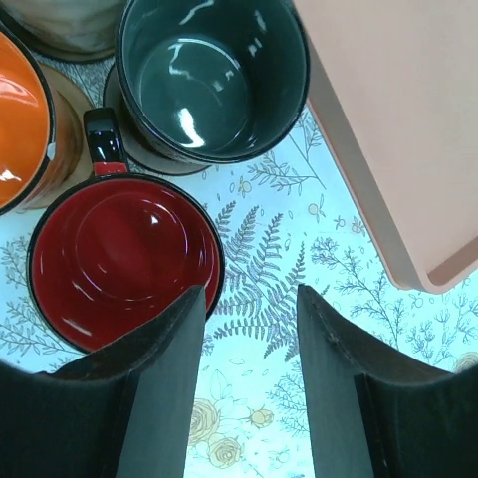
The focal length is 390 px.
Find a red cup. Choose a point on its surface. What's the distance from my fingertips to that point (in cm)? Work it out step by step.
Where the fingertips would meet: at (250, 293), depth ≈ 14.9 cm
Red cup: at (124, 241), depth ≈ 22.1 cm
Ahead = object depth - fingertip depth = 22.1 - 14.9 = 7.2 cm
Right of the fingertips ≈ -7.2 cm
Down from the fingertips ≈ -2.0 cm
Straight-line distance = sqrt(ahead^2 + right^2 + down^2) = sqrt(7.2^2 + (-7.2)^2 + (-2.0)^2) = 10.4 cm
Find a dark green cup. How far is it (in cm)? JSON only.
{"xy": [212, 70], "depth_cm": 25.2}
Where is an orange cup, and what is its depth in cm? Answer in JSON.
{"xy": [9, 139], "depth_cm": 22.3}
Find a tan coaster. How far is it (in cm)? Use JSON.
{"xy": [69, 90], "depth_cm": 23.9}
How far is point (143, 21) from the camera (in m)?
0.186
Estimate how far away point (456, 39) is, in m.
0.302
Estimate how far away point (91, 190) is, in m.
0.178
